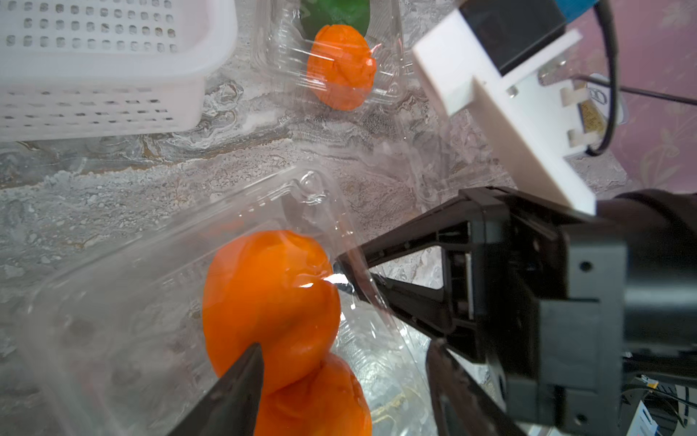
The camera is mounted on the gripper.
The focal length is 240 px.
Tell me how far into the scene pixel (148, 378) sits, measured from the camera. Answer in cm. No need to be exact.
16 cm
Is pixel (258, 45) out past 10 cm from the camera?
yep
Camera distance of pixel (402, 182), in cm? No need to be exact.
27 cm
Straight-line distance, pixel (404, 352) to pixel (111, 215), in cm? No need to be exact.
26 cm
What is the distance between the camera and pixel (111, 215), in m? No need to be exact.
0.18 m
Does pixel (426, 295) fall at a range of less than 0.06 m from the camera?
nope
